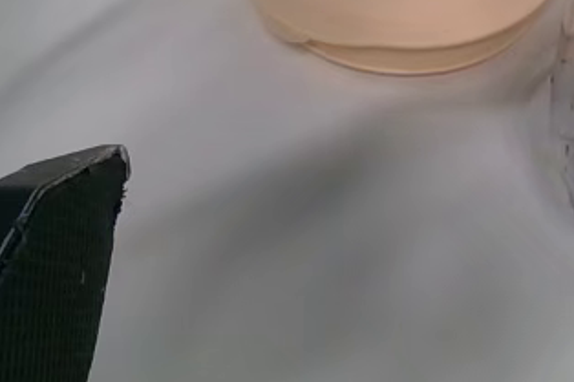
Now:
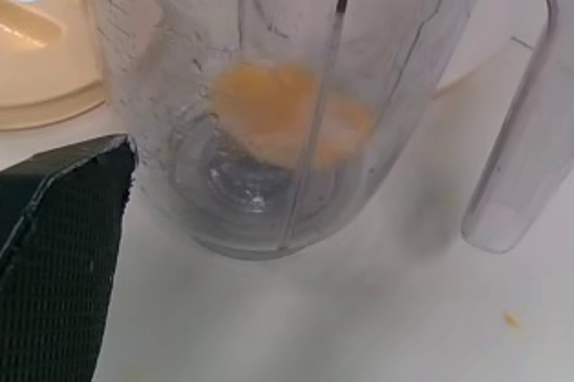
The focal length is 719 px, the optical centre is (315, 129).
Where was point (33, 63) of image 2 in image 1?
[427, 1]
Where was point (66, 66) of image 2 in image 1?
[464, 10]
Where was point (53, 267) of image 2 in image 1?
on the gripper
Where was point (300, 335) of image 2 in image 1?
out of view
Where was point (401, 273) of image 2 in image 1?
out of view
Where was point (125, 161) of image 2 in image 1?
on the gripper
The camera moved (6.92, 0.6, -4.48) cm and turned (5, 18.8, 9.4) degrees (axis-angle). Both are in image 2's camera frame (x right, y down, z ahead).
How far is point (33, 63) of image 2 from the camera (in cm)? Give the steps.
Match in image 1: (427, 1)
Lens distortion: small
Without the rotation = (427, 1) rotated by (-5, -18.8, -9.4) degrees = (173, 67)
Parallax in x = 173 - 33 = 140 px
Pixels from centre = 173 - 315 = -142 px
Depth = (focal length · move right - pixels from centre · move ahead) / parallax = (719 · 6.92 - (-142) · (-4.48)) / 140 = (4975.48 - 636.16) / 140 = 4339.32 / 140 = 31.0 cm
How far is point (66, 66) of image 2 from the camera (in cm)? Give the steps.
Match in image 1: (464, 10)
Lens distortion: small
Without the rotation = (464, 10) rotated by (-5, -18.8, -9.4) degrees = (210, 72)
Parallax in x = 210 - 66 = 144 px
Pixels from centre = 210 - 315 = -105 px
Depth = (focal length · move right - pixels from centre · move ahead) / parallax = (719 · 6.92 - (-105) · (-4.48)) / 144 = (4975.48 - 470.4) / 144 = 4505.08 / 144 = 31.3 cm
